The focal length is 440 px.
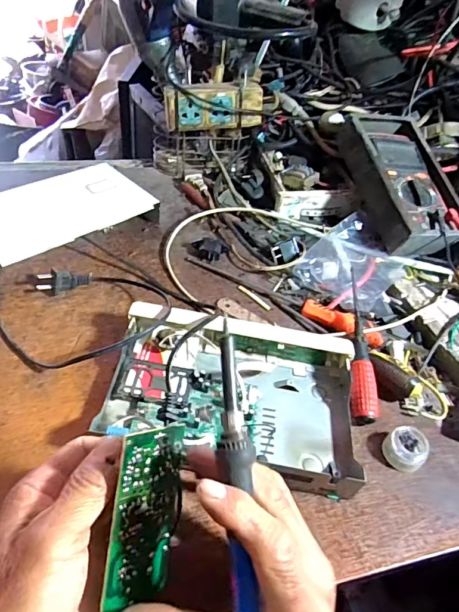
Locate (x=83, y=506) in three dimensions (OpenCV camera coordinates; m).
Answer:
(-0.076, 0.104, 0.228)

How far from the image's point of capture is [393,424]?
419 millimetres

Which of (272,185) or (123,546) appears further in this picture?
(272,185)

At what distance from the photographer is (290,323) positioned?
1.620 feet

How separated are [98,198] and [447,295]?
446mm

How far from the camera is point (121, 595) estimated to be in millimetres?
244

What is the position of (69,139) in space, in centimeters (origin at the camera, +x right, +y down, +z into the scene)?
(-69.0, -71.8, 185.3)

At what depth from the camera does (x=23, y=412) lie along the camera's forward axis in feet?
1.232

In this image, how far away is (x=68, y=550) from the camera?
8.43 inches

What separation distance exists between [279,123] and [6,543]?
2.181 ft

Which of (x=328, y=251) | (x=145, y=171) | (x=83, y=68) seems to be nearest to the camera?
(x=328, y=251)

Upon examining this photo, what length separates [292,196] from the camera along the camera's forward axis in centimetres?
62.0

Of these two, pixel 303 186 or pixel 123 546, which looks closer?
pixel 123 546

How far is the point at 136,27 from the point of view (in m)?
0.593

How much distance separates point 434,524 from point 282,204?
424 millimetres

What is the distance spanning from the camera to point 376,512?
0.360m

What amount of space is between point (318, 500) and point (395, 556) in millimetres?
66

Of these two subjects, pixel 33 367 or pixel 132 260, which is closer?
pixel 33 367

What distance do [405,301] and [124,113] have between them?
102.8 centimetres

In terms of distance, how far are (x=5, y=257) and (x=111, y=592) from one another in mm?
347

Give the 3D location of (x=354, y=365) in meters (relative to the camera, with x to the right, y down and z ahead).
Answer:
(0.121, 0.057, 0.427)

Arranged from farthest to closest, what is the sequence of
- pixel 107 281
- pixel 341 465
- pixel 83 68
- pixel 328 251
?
pixel 83 68, pixel 328 251, pixel 107 281, pixel 341 465

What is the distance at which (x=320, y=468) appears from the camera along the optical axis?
1.235 feet
